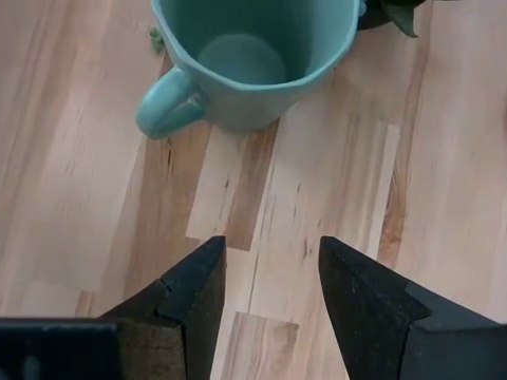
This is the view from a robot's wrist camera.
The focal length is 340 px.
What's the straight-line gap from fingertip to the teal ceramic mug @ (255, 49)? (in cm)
approx 17.5 cm
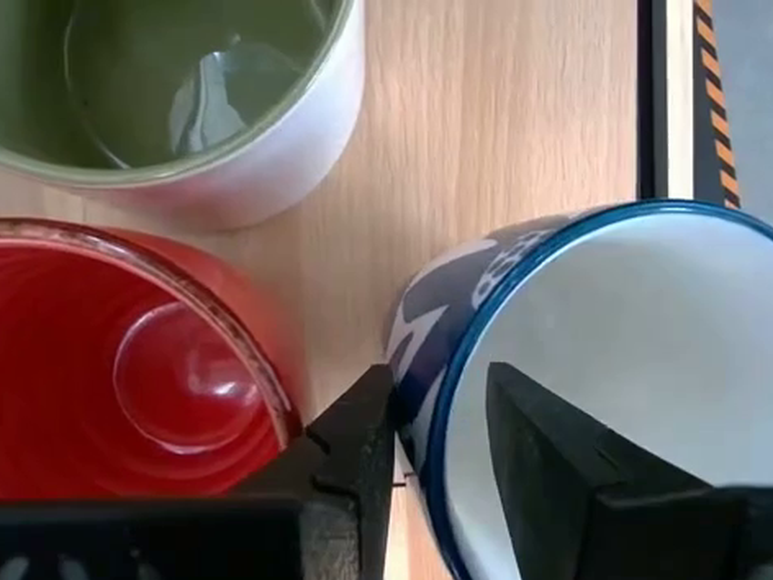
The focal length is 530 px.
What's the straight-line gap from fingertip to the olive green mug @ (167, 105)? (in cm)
approx 15.3 cm
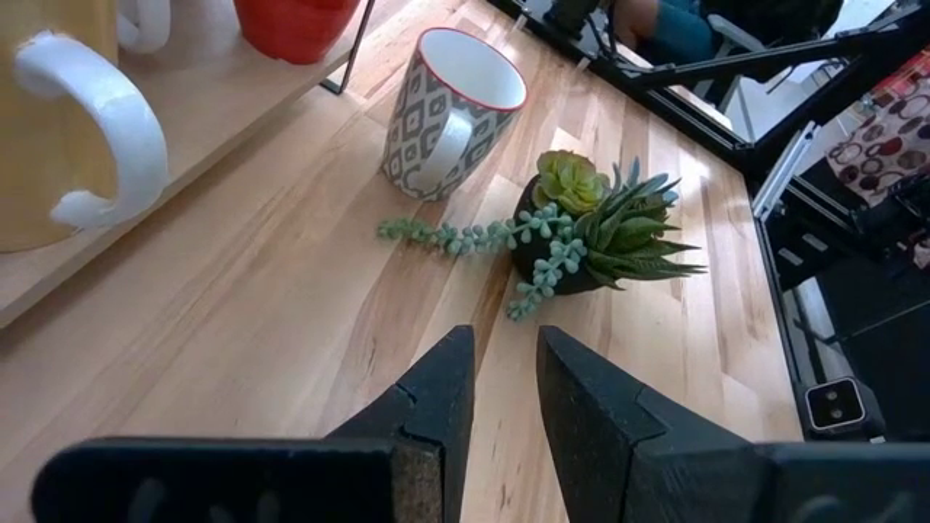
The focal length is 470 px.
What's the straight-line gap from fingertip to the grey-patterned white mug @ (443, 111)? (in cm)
approx 22.3 cm
